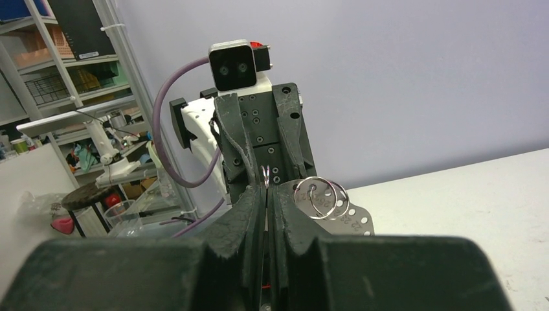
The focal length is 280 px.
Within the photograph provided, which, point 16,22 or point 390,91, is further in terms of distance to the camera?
point 16,22

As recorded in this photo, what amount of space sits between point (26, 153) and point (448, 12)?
290.6cm

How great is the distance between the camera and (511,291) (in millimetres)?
399

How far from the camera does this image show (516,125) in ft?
2.300

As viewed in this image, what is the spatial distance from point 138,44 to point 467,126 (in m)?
0.839

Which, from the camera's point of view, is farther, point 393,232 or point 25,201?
point 25,201

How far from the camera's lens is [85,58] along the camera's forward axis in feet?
2.738

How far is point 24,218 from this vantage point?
2.117 meters

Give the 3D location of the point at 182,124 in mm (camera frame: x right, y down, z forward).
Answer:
(-166, -57, 518)

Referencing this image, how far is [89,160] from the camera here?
102.60 inches

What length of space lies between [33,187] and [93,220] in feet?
2.550

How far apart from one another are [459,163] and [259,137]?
0.716m

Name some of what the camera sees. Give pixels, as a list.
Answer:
- keyring (320, 197)

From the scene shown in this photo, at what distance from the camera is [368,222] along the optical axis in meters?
0.163

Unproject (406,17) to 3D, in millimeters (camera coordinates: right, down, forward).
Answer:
(298, -307, 620)

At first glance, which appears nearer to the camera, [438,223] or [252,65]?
[252,65]

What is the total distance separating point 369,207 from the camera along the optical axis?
0.669m

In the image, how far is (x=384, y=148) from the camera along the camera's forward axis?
740 millimetres
